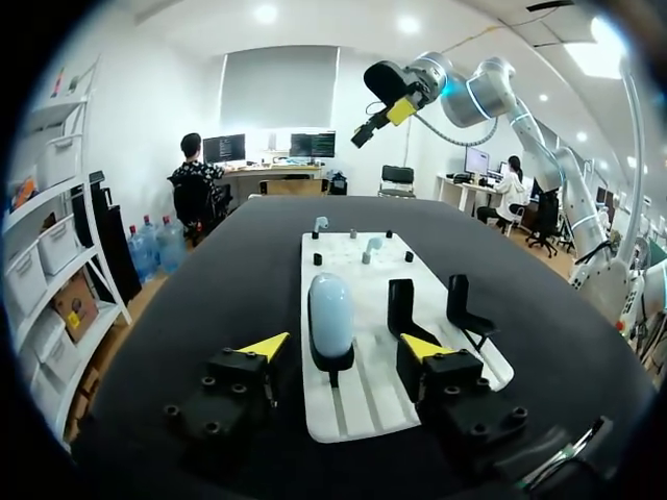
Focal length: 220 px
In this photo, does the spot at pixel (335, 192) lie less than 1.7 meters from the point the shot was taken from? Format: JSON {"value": false}
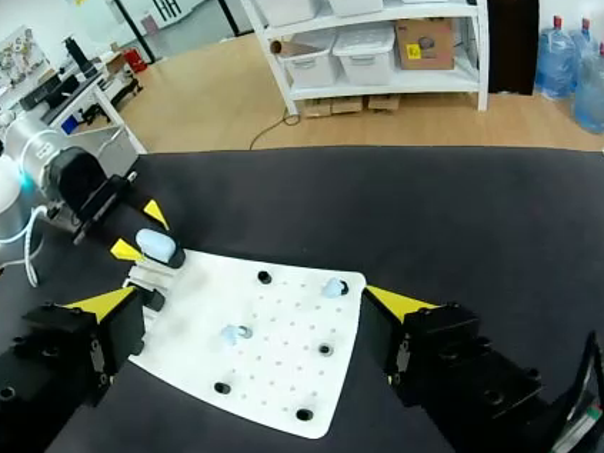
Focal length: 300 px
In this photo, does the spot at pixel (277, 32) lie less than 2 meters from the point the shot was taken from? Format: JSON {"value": true}
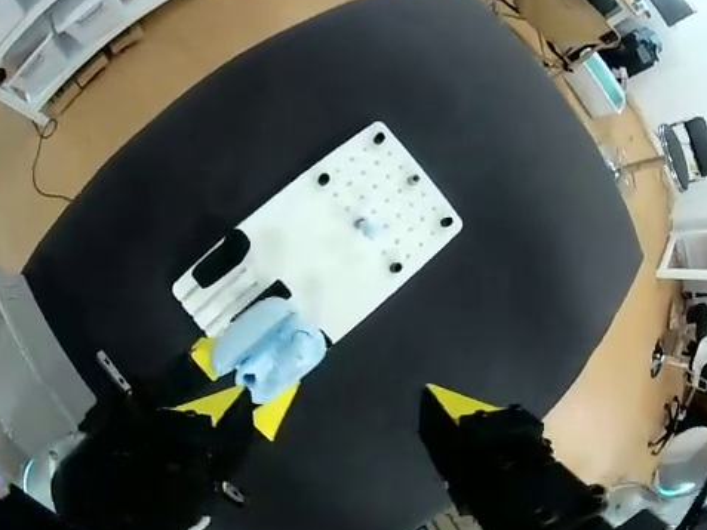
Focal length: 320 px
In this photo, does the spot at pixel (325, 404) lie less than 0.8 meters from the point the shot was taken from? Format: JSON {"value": true}
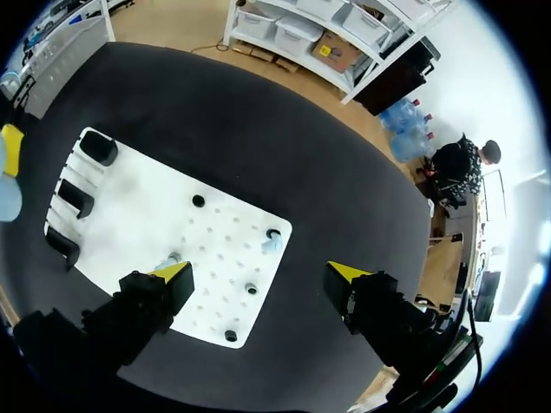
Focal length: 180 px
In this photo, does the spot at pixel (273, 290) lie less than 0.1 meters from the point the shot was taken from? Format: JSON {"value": false}
